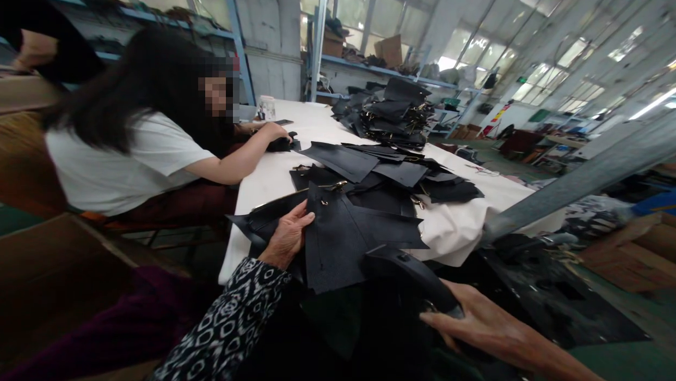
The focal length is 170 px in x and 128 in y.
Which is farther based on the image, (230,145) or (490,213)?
(230,145)

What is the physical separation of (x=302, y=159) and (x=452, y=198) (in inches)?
23.23

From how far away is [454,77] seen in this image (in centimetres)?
335.7

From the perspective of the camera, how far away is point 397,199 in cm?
50.3

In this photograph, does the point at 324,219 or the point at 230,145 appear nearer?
the point at 324,219

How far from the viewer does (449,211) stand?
0.503m

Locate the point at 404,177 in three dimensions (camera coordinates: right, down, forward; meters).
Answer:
(0.206, -0.055, 0.507)

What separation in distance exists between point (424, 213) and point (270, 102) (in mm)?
1216

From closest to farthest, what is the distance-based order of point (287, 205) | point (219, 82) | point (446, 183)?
point (287, 205)
point (446, 183)
point (219, 82)

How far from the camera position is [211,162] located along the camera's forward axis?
0.518 meters

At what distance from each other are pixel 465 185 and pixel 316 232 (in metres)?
0.574

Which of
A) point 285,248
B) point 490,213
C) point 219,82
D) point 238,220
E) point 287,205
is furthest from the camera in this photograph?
point 219,82

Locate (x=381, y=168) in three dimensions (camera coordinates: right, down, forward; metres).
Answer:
(0.141, -0.093, 0.537)

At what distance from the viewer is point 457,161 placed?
100.9cm

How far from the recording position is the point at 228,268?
12.10 inches

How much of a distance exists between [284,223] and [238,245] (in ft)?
0.407

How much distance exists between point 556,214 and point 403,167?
840 millimetres

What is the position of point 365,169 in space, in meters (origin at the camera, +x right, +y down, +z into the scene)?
(0.088, -0.087, 0.526)

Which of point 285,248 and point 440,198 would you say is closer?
point 285,248

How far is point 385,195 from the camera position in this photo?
504 millimetres

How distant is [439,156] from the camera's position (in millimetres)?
1015

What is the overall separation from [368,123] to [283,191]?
978 mm

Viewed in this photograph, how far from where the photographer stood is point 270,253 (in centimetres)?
27.8
